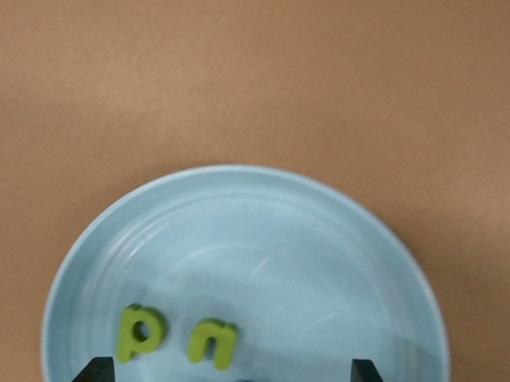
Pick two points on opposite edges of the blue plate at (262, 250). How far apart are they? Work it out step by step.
True span ≈ 19.1 cm
Opposite edges: (45, 319), (440, 319)
Span in the image = 440 − 45 = 395 px
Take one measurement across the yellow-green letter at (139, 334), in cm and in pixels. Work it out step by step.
True span ≈ 2.5 cm
Opposite edges: (118, 331), (162, 339)
Span in the image = √((162 − 118)² + (339 − 331)²) = 45 px
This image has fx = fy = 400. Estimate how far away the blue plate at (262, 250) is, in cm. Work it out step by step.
Depth = focal length × true span / span in the image = 400 × 19.1 / 395 = 19.3 cm
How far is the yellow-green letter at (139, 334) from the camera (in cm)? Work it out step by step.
Depth = focal length × true span / span in the image = 400 × 2.5 / 45 = 22.2 cm
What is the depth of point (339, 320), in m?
0.209
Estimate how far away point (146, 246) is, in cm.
21.2
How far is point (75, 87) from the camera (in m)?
0.212
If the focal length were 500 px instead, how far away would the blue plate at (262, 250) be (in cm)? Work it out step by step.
Depth = focal length × true span / span in the image = 500 × 19.1 / 395 = 24.2 cm
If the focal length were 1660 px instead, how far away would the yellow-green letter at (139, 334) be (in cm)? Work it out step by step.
Depth = focal length × true span / span in the image = 1660 × 2.5 / 45 = 92.2 cm
